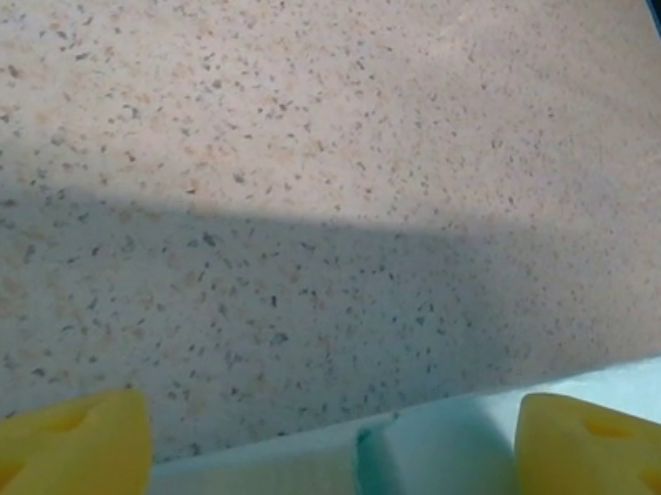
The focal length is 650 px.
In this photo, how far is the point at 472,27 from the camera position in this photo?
1.210 feet

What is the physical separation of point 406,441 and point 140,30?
0.550ft

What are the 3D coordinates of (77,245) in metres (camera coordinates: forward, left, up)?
(0.171, 0.067, 0.001)

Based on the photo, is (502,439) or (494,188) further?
(494,188)

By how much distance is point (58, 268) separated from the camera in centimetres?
16.6

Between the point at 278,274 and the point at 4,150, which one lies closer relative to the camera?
the point at 4,150

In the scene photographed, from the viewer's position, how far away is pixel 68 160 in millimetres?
176

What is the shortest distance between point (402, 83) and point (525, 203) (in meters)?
0.100

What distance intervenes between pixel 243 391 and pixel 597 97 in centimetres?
38.6

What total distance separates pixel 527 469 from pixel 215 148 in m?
0.150

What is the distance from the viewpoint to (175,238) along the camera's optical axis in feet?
0.631

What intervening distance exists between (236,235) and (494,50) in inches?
9.46

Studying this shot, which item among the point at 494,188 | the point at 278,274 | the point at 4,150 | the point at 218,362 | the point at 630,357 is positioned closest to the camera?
the point at 4,150

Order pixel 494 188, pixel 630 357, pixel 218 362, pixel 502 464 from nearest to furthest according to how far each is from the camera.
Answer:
pixel 502 464
pixel 218 362
pixel 494 188
pixel 630 357

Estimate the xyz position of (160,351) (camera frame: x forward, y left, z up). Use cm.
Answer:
(17.9, 4.6, -2.8)

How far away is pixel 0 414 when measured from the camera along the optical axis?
5.84 inches

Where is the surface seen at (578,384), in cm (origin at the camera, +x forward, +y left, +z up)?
(12.3, -4.6, -2.5)

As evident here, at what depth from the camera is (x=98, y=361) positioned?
16.7 cm

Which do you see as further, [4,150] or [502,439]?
[4,150]

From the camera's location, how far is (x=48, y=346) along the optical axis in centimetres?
15.9

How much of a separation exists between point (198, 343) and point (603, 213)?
0.312m

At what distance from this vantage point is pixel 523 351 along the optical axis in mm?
301

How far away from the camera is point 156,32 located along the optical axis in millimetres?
209
